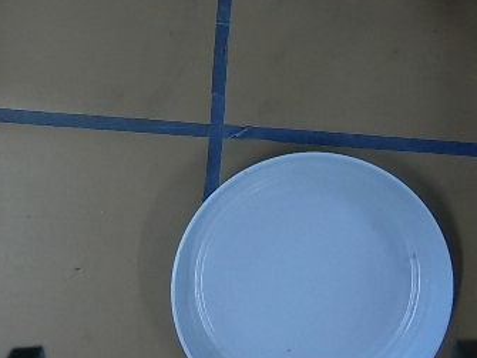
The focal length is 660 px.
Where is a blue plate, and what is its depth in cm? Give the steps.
Pixel: (311, 288)
Endpoints: (171, 290), (454, 290)
Size in pixels = 454 - 171 = 283 px
Real size ≈ 20.4 cm
Depth = focal length × real size / size in pixels = 660 × 20.4 / 283 = 47.6 cm
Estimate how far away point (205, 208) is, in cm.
47.2
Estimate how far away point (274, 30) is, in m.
0.482
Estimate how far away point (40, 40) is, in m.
0.481
